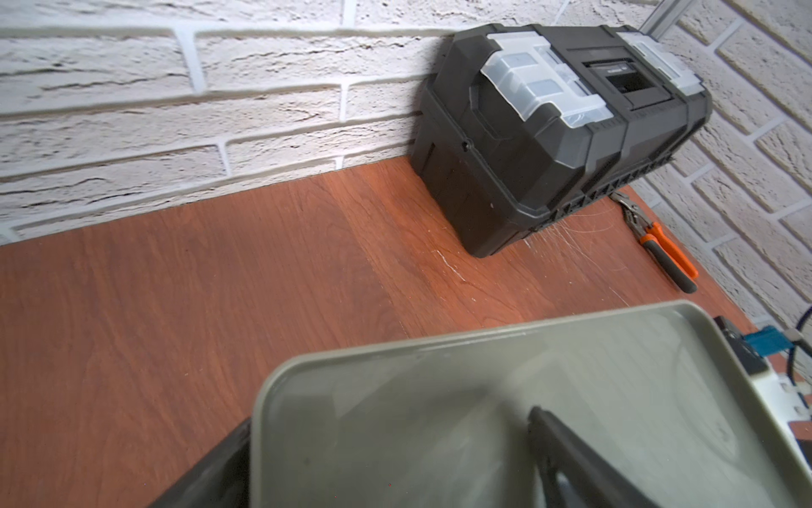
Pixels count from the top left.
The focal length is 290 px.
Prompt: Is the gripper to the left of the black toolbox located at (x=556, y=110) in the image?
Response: Yes.

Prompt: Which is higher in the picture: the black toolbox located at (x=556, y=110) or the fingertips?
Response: The black toolbox located at (x=556, y=110).

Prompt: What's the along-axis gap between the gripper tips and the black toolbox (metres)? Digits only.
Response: 0.227

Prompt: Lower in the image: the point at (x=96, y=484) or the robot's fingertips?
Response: The point at (x=96, y=484).

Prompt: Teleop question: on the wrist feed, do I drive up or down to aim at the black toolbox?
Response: up

